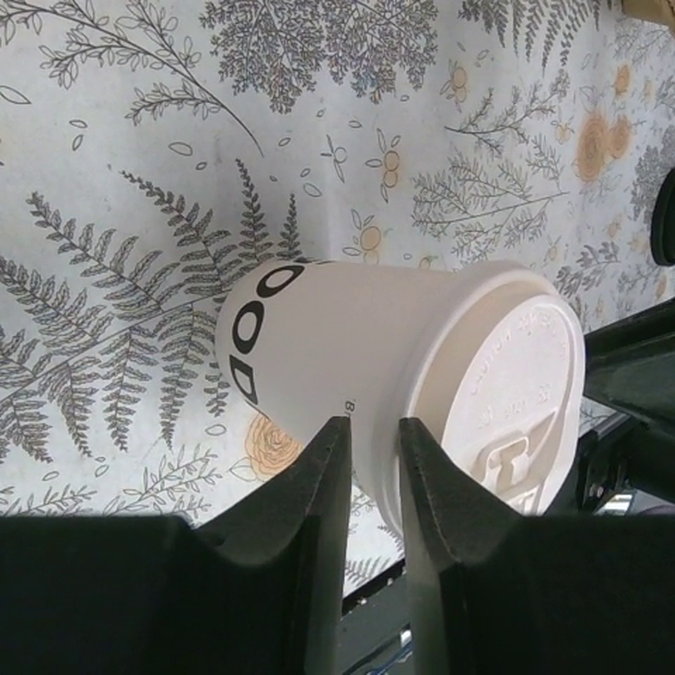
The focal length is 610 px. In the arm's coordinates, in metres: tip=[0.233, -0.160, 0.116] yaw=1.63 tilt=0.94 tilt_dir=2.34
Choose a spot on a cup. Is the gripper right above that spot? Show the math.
Cup: at (371, 343)
Where the gripper would land: (167, 329)
Gap right in the image ~ 0.018 m
Gap up in the image ~ 0.011 m, ignoring height (the point only appears below the landing spot because of the viewpoint)
Image right, in the arm's axes = (cos(yaw), sin(yaw)) = (cos(1.63), sin(1.63)) = (-0.059, 0.998)
Image up, in the arm's axes = (-sin(yaw), cos(yaw)) = (-0.998, -0.059)
Move = gap right * image right + gap up * image up = 0.018 * (-0.059, 0.998) + 0.011 * (-0.998, -0.059) = (-0.012, 0.017) m
Target = tip + move = (0.233, -0.160) + (-0.012, 0.017) = (0.221, -0.143) m
Distance to move = sqrt((-0.012)**2 + 0.017**2) = 0.021 m
Lined up (within 0.02 m)? 0.021 >= 0.02, so no
